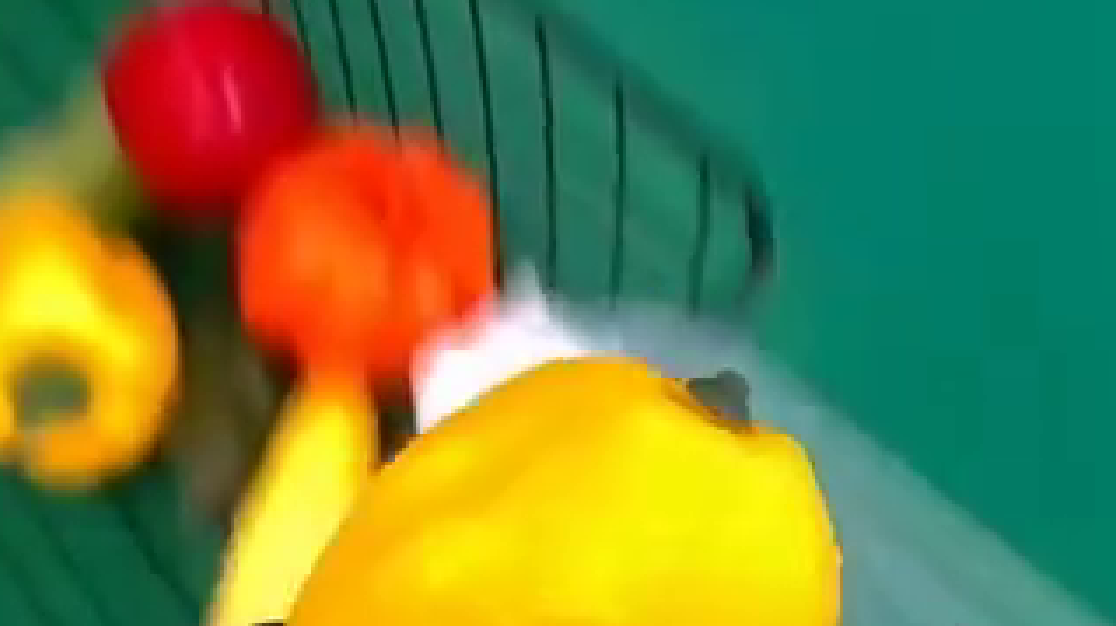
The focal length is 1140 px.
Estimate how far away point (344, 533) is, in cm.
9.4
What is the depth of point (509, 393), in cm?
9.6
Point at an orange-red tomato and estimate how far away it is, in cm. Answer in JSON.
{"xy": [365, 236], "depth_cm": 34.4}
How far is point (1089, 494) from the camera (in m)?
0.323
